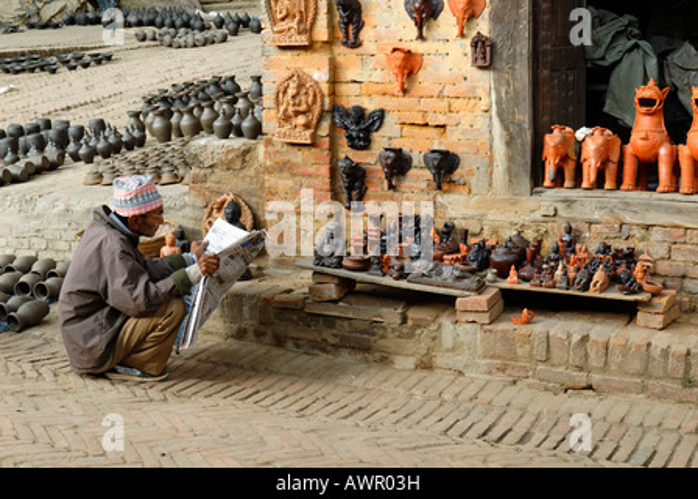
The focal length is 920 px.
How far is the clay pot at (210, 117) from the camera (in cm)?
1031.2
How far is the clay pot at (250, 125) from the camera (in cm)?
813.3
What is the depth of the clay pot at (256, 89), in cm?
1065.6
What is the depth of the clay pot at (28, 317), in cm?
729.7
